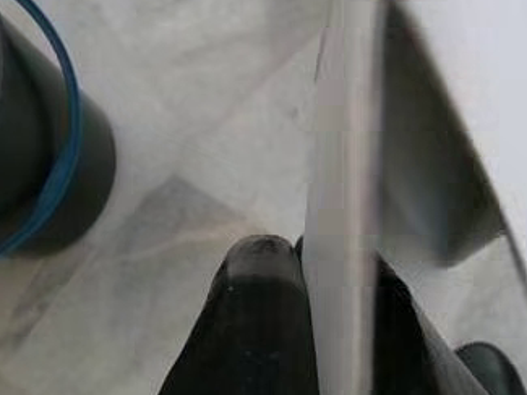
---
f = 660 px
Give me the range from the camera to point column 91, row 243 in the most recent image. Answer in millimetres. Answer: The depth is 791 millimetres.
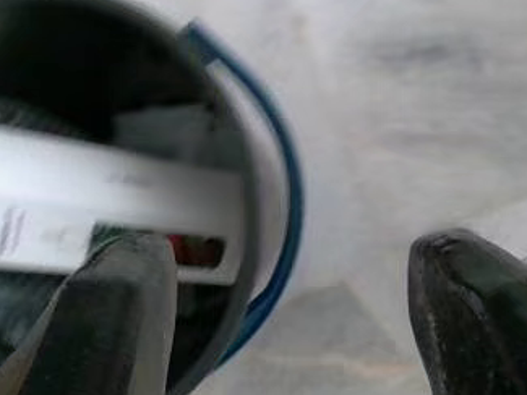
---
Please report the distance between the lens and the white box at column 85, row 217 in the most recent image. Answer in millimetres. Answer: 515 millimetres from the camera.
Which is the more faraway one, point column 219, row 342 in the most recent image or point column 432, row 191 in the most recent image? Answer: The farther one is point column 432, row 191 in the most recent image.
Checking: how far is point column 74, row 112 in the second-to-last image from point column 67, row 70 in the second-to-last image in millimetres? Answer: I'd say 40 millimetres.
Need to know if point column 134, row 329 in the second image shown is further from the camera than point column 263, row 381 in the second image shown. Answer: No.
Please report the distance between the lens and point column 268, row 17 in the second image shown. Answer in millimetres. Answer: Point column 268, row 17 in the second image shown sits about 657 millimetres away.
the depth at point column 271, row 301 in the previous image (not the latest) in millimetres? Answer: About 68 millimetres.
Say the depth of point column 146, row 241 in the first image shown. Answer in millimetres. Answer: Depth: 772 millimetres.
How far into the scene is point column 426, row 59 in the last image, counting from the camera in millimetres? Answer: Point column 426, row 59 in the last image sits about 626 millimetres away.
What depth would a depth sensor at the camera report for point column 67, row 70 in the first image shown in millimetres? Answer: Looks like 619 millimetres.
